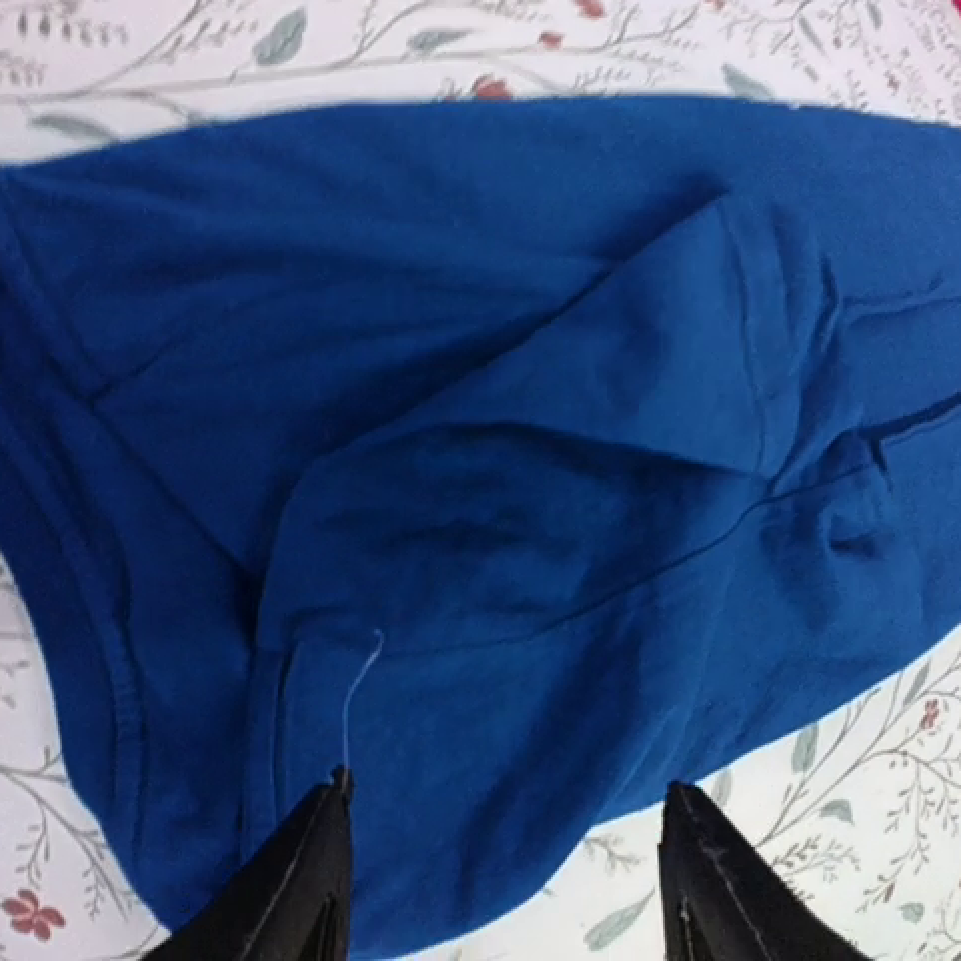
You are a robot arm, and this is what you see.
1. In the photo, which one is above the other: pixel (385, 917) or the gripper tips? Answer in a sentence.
In the photo, the gripper tips are above pixel (385, 917).
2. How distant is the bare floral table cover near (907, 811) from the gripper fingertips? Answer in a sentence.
From the end effector fingertips to the bare floral table cover near (907, 811) it is 27.4 cm.
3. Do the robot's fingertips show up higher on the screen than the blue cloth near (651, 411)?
No.
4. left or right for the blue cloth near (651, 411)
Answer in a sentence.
To line up with the blue cloth near (651, 411), the gripper must shift right.
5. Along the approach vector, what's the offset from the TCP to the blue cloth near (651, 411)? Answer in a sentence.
Ignoring sideways offset, the blue cloth near (651, 411) is ahead of the fingertips along the gripper's axis by 10.9 cm.
